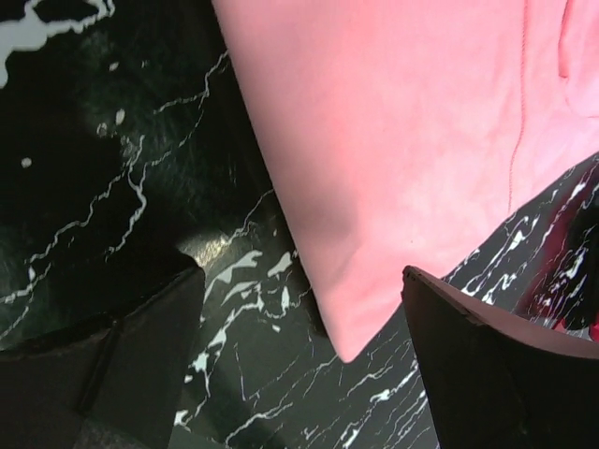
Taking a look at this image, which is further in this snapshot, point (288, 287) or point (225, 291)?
point (288, 287)

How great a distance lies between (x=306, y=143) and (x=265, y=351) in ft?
0.36

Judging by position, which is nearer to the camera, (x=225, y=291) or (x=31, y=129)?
(x=31, y=129)

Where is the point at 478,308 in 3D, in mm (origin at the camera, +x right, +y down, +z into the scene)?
(47, 21, 97)

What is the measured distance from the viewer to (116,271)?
13.4 cm

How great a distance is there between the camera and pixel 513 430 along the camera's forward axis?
72mm

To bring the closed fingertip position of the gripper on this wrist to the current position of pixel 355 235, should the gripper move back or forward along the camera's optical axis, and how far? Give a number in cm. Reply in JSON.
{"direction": "forward", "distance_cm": 2.9}

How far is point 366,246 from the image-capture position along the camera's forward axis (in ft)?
0.60

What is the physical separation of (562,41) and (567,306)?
371 mm

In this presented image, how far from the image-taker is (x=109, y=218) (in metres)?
0.13

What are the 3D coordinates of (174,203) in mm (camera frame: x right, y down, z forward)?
(-49, -9, 138)

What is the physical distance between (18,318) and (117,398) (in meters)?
0.07

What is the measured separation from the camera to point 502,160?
8.91 inches

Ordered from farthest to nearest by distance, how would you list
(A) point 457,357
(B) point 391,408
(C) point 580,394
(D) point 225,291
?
(B) point 391,408, (D) point 225,291, (A) point 457,357, (C) point 580,394

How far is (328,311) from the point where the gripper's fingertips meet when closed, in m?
0.05

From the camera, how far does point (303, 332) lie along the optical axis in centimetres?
20.1

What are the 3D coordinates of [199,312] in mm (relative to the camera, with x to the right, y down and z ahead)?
(-41, 33, 145)

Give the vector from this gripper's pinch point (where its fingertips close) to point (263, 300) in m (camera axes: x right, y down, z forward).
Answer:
(-0.018, 0.016, 0.028)

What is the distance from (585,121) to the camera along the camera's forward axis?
299mm

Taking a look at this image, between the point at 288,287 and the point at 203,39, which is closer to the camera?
the point at 203,39

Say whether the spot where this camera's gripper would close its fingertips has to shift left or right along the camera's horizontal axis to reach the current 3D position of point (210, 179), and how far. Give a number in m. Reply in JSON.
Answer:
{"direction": "left", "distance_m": 0.035}

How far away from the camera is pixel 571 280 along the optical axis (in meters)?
0.44

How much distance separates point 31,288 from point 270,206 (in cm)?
9.2

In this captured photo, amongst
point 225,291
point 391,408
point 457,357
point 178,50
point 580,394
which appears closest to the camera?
point 580,394

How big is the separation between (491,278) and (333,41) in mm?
259

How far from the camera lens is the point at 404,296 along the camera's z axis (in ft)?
0.48

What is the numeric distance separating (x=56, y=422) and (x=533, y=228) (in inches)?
14.59
